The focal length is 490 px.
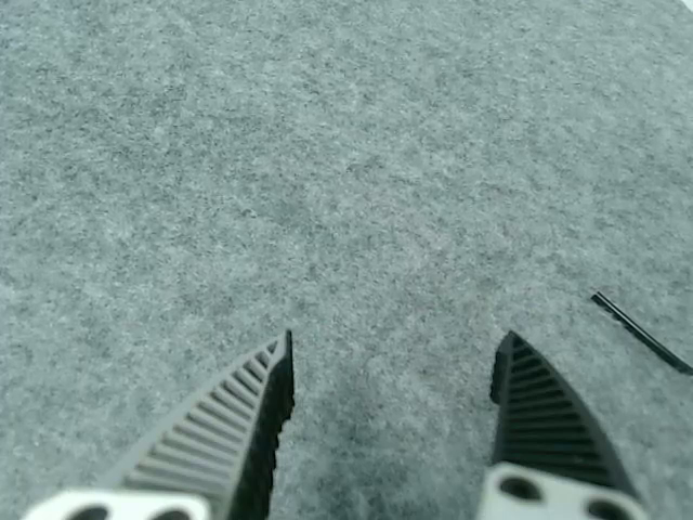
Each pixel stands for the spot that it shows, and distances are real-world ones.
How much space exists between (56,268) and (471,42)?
255 millimetres

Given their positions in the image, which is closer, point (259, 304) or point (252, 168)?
point (259, 304)

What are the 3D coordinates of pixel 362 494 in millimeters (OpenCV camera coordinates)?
(6, 77, 162)

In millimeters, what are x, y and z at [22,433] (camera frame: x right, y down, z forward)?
(-104, 56, 157)

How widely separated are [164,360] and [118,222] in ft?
0.210

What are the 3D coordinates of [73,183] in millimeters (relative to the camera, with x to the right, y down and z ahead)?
(-115, -33, 207)

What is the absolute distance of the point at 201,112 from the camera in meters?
0.237

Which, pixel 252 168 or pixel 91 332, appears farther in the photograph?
pixel 252 168

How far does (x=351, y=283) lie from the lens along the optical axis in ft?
0.662

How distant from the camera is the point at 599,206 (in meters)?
0.243

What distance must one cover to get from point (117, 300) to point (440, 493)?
0.135 metres

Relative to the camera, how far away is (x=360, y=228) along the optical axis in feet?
0.707

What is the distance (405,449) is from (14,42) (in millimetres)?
267

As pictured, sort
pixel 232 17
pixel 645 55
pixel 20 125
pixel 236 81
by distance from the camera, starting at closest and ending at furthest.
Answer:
pixel 20 125
pixel 236 81
pixel 232 17
pixel 645 55

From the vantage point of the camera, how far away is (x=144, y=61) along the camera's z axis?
0.817 feet

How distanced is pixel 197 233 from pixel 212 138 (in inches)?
2.10

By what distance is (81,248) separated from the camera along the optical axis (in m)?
0.193

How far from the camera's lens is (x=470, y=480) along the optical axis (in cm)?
16.9

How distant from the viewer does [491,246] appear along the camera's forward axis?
22.0cm

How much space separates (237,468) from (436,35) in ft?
0.931

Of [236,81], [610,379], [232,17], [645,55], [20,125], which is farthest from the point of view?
[645,55]

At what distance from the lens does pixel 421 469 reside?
16.9cm
